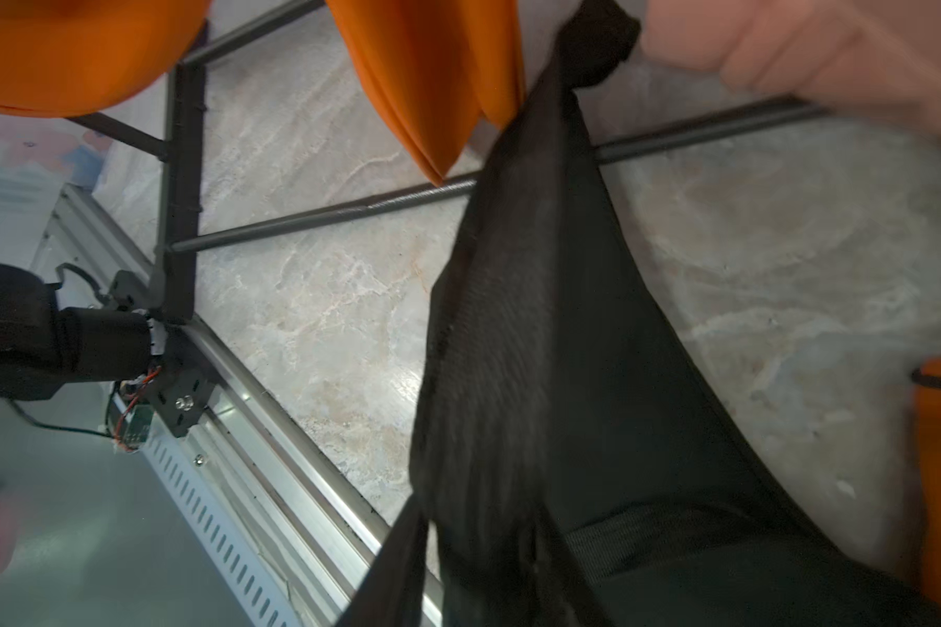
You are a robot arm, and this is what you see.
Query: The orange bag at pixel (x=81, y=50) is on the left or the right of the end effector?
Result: For the orange bag at pixel (x=81, y=50), it's left.
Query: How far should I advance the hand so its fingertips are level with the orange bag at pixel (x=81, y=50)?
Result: About 0.181 m along the axis.
